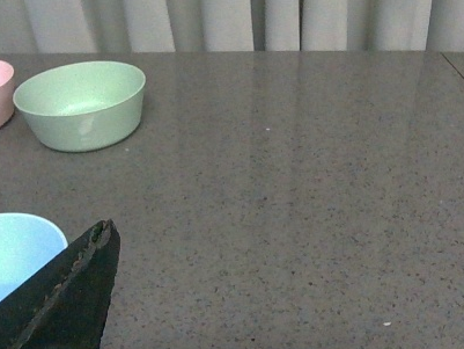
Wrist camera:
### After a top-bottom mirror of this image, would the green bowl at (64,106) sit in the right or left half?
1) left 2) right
1

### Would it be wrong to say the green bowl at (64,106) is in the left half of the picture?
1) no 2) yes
1

